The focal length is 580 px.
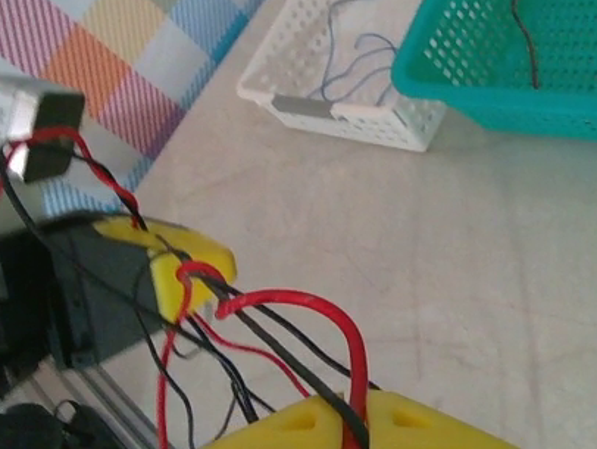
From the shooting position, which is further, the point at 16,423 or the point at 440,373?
the point at 16,423

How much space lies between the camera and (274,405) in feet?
1.675

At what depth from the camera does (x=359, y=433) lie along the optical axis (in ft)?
0.252

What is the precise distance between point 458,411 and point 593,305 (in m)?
0.123

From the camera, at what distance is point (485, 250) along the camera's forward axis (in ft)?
1.495

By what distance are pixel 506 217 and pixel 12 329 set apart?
0.359 meters

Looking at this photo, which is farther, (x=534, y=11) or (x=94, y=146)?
(x=94, y=146)

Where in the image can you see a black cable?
(318, 352)

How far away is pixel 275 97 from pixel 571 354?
0.344 metres

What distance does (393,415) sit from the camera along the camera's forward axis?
82 mm

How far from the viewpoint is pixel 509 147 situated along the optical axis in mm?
483

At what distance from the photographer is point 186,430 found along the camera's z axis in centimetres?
55.7

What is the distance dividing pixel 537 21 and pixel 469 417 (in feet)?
1.185

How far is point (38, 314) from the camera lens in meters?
0.254

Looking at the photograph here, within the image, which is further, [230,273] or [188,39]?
[188,39]

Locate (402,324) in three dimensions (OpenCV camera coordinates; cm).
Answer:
(8.6, 8.2, 47.2)

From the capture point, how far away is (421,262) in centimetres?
48.6

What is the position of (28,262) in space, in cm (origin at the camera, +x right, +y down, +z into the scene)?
(-11.0, 1.6, 24.7)
